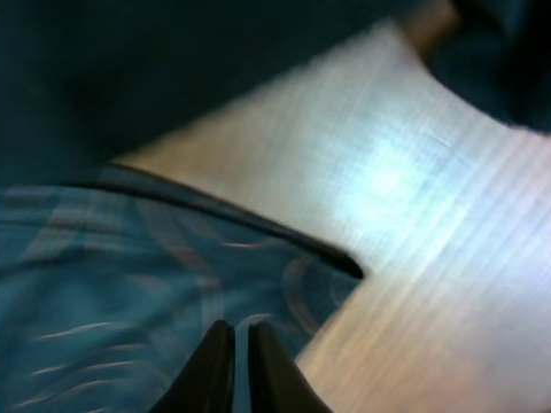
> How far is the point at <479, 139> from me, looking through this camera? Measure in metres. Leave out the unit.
0.156
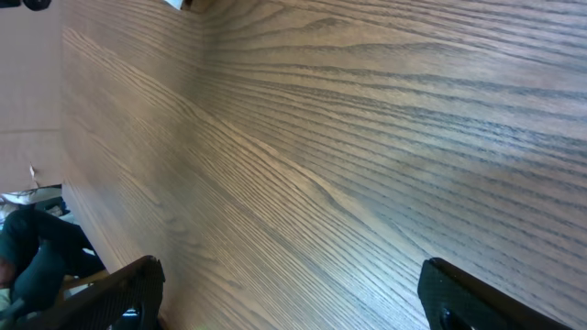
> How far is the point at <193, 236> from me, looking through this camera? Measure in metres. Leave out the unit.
0.381
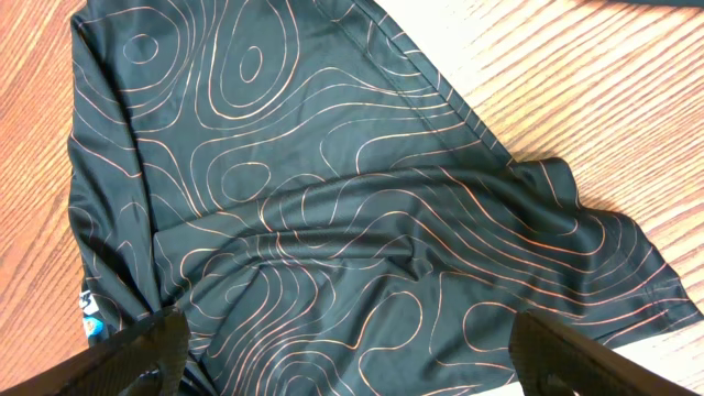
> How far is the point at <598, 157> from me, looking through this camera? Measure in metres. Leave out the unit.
0.218
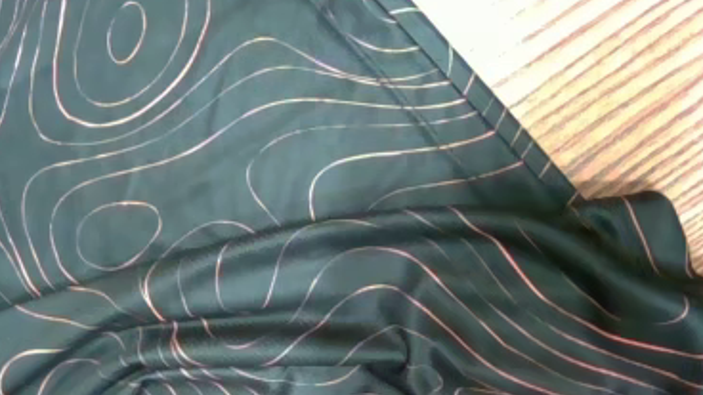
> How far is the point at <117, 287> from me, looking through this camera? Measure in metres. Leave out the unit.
0.269
